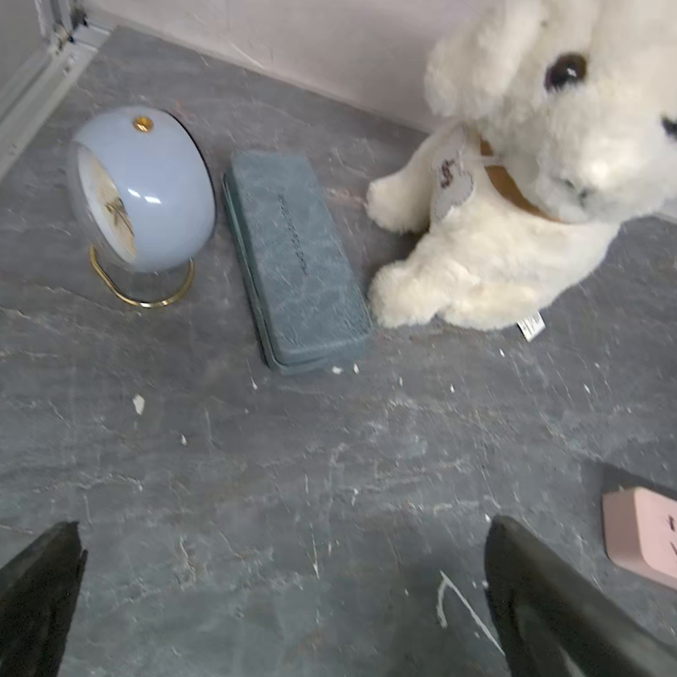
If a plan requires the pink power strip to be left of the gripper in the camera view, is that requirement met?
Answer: No
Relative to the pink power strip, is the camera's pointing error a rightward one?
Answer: No
